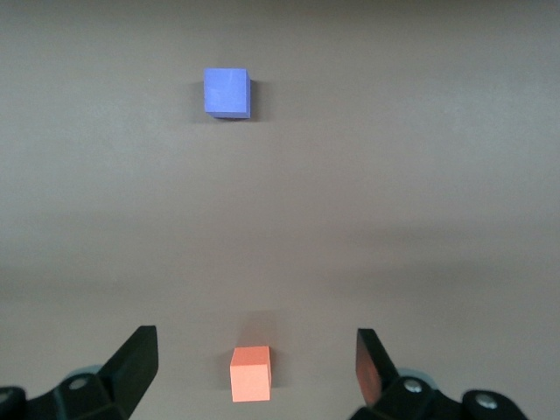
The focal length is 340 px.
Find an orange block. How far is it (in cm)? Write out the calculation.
Location: (249, 367)
Edges: (230, 375), (270, 373)
Apparent size = √((270 − 230)² + (375 − 373)²) = 40 px
Physical size ≈ 6.5 cm
Depth = focal length × physical size / apparent size = 340 × 6.5 / 40 = 55.2 cm
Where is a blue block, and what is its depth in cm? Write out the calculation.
Location: (226, 85)
Edges: (205, 93), (249, 93)
Apparent size = 249 − 205 = 44 px
Physical size ≈ 6.3 cm
Depth = focal length × physical size / apparent size = 340 × 6.3 / 44 = 48.7 cm
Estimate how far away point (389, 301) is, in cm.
58.2
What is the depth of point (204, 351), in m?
0.594
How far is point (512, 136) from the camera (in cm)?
54.5
